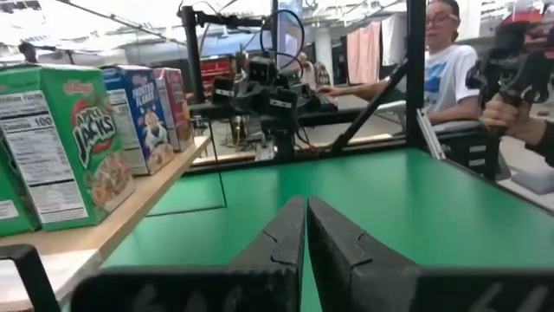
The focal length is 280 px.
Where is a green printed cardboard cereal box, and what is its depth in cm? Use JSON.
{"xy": [56, 120], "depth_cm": 19.6}
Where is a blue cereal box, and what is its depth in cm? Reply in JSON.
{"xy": [130, 81], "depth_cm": 30.7}
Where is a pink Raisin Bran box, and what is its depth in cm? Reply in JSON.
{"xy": [168, 74], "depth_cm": 40.2}
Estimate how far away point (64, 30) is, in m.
4.214
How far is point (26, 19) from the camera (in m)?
4.107
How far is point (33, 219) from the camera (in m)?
0.220
